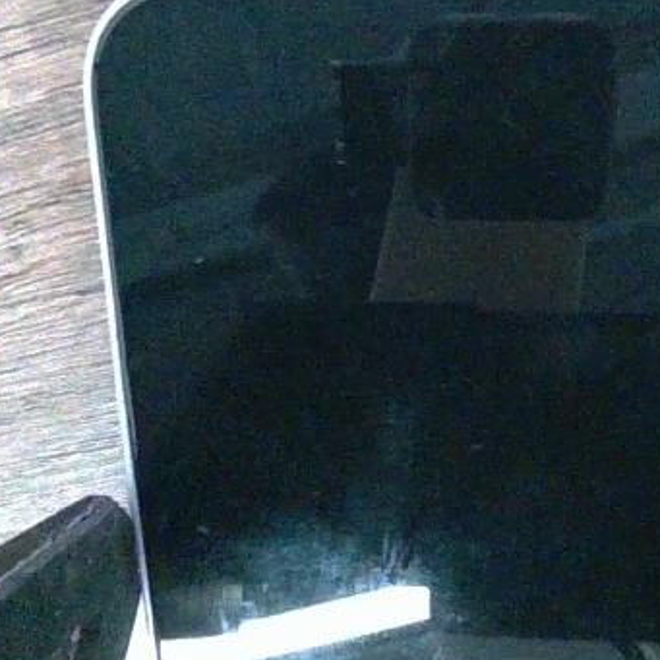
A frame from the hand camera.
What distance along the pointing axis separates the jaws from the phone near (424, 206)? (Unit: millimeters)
Approx. 5 millimetres.
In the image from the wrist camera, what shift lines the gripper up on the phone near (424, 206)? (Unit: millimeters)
3 millimetres to the left, 44 millimetres up.
